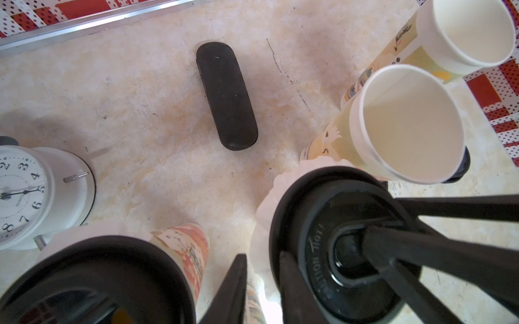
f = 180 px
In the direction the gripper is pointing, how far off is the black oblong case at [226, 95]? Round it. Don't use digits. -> Twenty-one centimetres.
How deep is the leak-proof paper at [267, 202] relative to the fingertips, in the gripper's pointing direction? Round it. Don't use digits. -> Three centimetres.
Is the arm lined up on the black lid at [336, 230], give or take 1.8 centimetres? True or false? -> False.
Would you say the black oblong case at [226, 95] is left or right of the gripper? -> Left.
